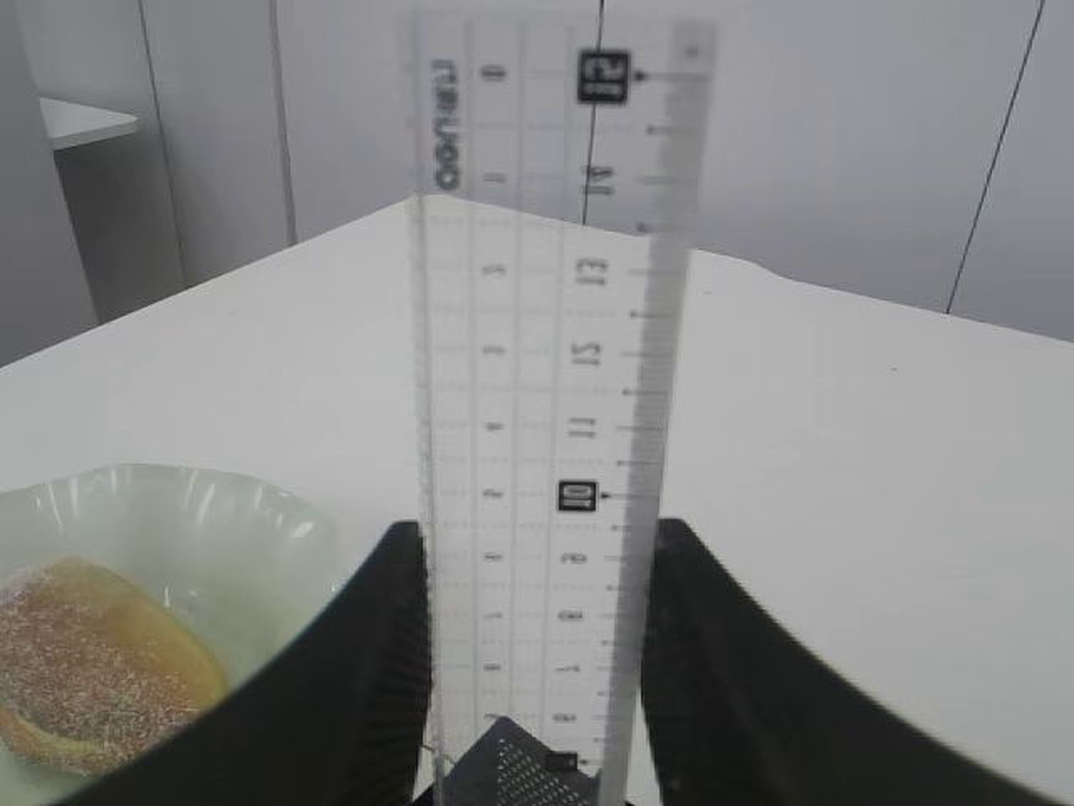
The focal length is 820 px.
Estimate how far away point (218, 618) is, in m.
0.398
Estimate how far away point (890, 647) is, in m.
0.392
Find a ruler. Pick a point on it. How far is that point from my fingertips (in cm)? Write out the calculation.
Where the fingertips would meet: pixel (532, 543), depth ≈ 12.1 cm
Ruler: pixel (557, 125), depth ≈ 8.7 cm
Ahead = object depth − fingertip depth = 8.7 − 12.1 = -3.4 cm
Right of the fingertips ≈ 0.3 cm
Down from the fingertips ≈ -5.1 cm
Straight-line distance = √(ahead² + right² + down²) = √((-3.4)² + 0.3² + (-5.1)²) = 6.1 cm
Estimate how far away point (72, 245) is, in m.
1.284
